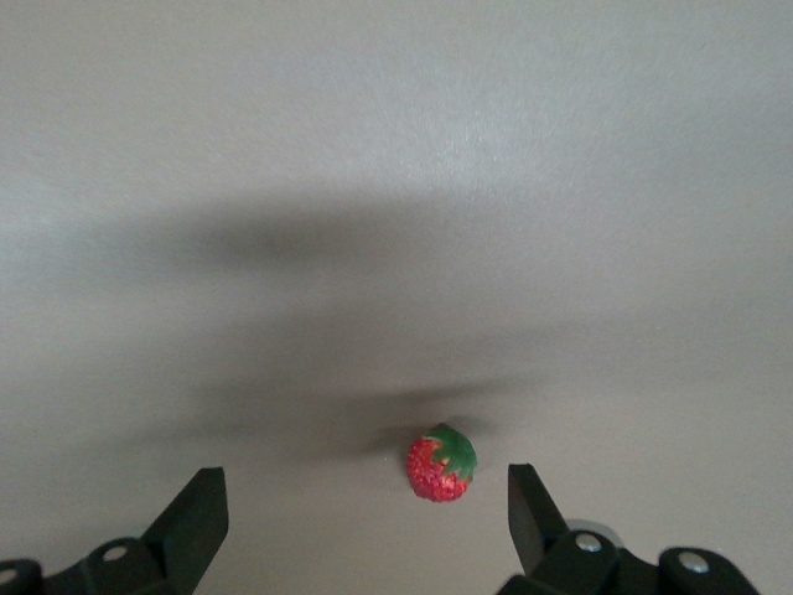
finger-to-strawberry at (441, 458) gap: 2.1 inches
